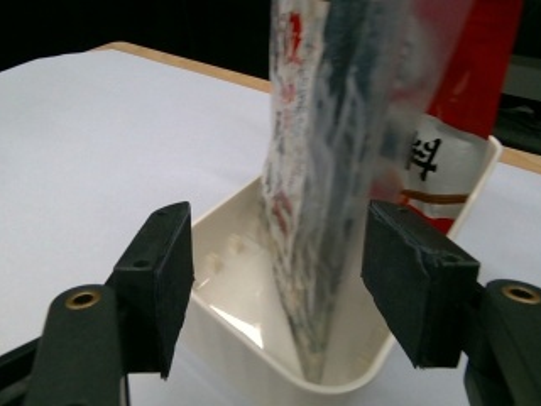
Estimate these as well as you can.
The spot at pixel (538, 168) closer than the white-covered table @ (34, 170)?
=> nope
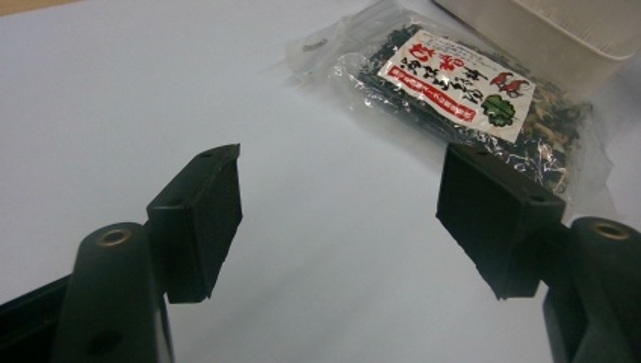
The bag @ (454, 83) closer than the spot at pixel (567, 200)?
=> nope
